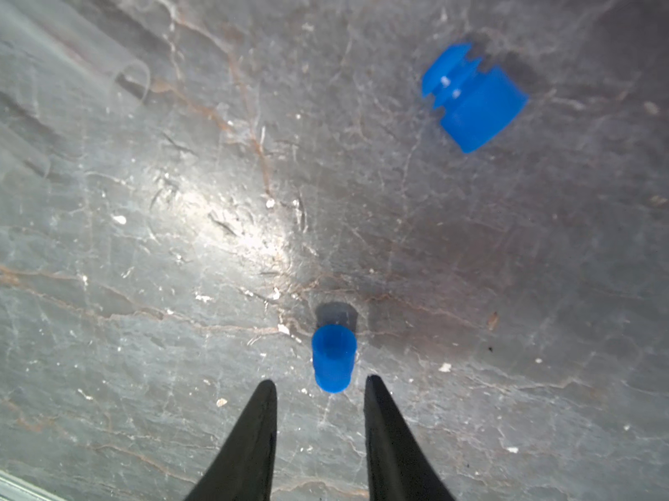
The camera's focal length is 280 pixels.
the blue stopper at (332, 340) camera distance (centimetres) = 10
